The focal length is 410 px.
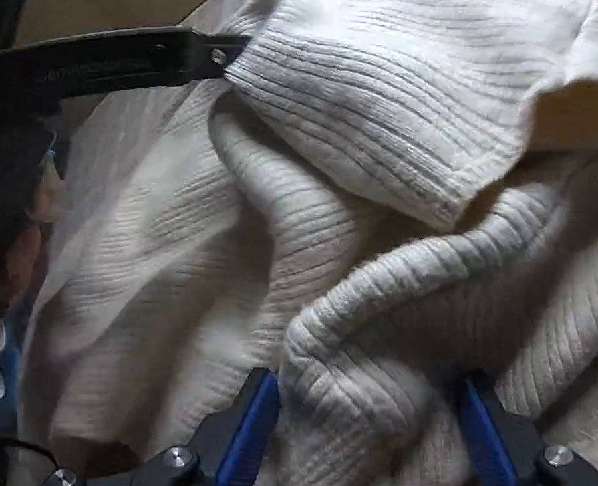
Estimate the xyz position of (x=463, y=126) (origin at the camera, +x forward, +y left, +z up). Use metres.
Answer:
(0.097, -0.041, 0.031)

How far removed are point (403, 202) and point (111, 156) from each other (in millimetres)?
324

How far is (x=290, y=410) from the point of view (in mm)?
109

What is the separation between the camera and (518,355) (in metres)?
0.09

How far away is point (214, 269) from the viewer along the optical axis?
0.15 metres

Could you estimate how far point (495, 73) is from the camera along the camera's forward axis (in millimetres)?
100

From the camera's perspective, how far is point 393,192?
0.10 metres

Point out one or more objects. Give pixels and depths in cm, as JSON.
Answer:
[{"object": "white ribbed sweater", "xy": [399, 79], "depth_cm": 10.3}]

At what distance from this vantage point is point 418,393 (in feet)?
0.32

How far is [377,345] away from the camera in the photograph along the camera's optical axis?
0.10 m

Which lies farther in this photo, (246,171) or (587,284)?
(246,171)

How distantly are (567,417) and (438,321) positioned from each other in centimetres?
4.9

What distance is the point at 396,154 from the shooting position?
0.331 feet

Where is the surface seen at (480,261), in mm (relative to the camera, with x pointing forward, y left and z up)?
(89, -42, -4)

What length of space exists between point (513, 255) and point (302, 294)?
58 mm

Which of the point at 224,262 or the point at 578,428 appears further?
the point at 224,262

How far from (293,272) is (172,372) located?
76 mm

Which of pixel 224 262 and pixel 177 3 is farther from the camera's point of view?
pixel 177 3
